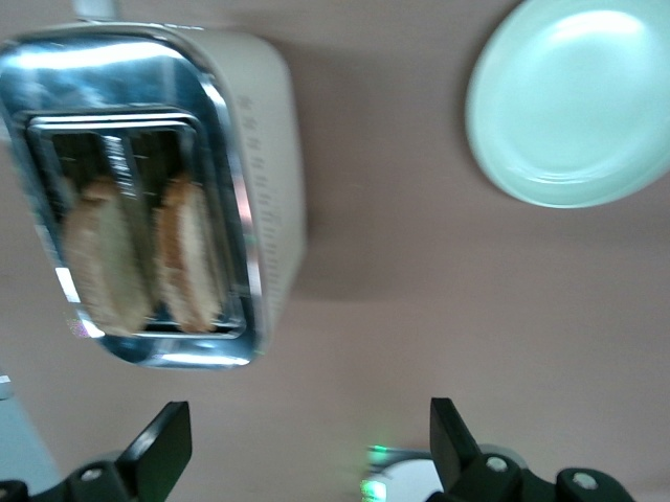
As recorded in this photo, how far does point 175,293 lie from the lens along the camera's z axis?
0.801 ft

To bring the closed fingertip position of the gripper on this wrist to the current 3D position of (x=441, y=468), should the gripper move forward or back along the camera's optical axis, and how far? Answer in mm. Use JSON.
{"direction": "back", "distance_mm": 32}

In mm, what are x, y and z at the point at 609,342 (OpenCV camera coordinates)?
(334, 107, 494)

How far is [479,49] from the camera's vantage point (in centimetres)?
36.2

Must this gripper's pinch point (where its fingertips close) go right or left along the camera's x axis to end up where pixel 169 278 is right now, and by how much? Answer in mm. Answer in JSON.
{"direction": "left", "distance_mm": 90}

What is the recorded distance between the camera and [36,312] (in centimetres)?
56.4

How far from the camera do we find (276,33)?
0.372 meters

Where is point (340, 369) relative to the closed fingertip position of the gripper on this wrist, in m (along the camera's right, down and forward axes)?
(0.014, 0.095, 0.394)

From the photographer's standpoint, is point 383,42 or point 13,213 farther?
point 13,213

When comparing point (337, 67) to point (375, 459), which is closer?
point (337, 67)

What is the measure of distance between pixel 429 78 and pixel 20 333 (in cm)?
65.0

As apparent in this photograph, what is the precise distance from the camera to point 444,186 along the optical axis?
424 mm

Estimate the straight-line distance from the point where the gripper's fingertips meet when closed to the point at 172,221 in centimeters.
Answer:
14.2

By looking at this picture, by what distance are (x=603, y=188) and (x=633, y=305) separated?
6.56 inches

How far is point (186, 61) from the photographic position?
22.1cm

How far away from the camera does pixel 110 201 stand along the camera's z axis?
25.3cm

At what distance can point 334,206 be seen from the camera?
446mm

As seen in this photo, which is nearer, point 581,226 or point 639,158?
point 639,158

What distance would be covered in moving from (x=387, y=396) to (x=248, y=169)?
42.3 cm

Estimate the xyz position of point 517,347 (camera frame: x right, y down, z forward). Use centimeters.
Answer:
(22.7, 11.7, 51.2)

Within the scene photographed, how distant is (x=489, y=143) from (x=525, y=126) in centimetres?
3.6

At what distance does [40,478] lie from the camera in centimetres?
76.5

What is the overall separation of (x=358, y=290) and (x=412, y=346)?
0.111m

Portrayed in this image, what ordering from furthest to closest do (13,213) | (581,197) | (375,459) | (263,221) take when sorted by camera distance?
(375,459) > (13,213) > (581,197) > (263,221)

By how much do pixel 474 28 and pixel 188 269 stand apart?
316mm

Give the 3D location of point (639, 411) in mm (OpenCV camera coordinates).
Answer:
(404, 210, 540)

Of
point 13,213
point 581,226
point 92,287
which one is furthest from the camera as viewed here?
point 13,213
